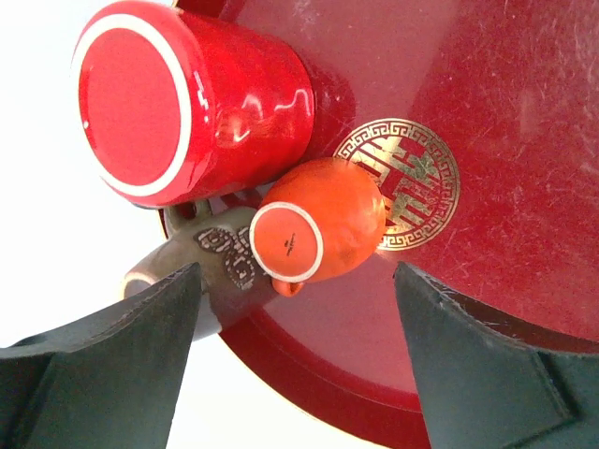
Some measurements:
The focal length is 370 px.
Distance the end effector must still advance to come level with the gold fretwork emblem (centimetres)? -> 6.1 centimeters
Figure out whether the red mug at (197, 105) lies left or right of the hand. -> Left
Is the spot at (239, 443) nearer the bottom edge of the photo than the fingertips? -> Yes
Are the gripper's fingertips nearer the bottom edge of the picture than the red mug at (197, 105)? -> Yes
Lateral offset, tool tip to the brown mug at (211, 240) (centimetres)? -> Left: 4.6 centimeters
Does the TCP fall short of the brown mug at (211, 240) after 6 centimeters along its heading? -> No
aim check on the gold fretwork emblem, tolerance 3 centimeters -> No
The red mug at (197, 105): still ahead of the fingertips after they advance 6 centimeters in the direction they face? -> No
